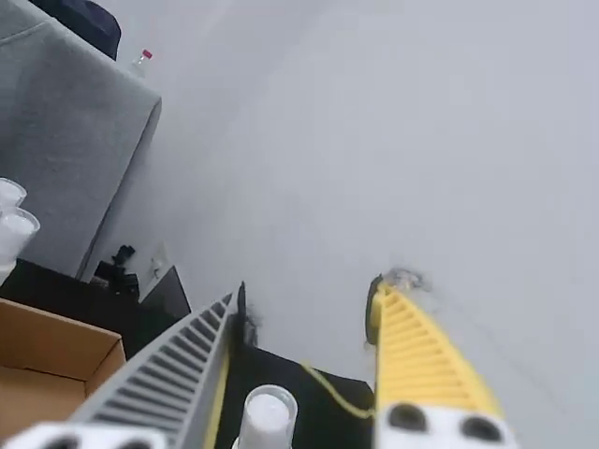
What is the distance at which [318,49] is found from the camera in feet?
4.04

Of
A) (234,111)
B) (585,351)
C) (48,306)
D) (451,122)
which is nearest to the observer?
(48,306)

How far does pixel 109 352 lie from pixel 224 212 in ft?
3.17

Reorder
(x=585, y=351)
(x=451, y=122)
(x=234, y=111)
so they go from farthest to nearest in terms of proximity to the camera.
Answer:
(x=234, y=111)
(x=451, y=122)
(x=585, y=351)

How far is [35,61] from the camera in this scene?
64.3 centimetres

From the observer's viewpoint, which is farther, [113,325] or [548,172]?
[548,172]

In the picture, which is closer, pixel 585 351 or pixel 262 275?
pixel 585 351

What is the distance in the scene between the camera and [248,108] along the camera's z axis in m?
1.40

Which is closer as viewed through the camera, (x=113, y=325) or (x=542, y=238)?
(x=113, y=325)

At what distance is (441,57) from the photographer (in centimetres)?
91.4

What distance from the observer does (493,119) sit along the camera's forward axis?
788 millimetres

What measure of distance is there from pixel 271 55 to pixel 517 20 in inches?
30.46

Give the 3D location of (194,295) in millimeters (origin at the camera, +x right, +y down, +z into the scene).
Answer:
(-287, 228, 1283)

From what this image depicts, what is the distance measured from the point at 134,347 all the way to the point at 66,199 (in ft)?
1.24

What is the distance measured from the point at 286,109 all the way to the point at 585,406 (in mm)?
984

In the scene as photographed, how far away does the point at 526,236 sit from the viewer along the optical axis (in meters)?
0.70

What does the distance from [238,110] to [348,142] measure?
0.54 metres

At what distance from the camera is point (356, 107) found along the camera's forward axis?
1058mm

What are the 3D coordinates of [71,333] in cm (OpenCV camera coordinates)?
(-17.3, 9.1, 34.0)

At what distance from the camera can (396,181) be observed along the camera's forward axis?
2.979 ft

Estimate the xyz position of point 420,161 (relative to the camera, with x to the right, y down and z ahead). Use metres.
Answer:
(0.270, -0.120, 0.879)

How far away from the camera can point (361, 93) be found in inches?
41.65

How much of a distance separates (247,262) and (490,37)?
0.77m
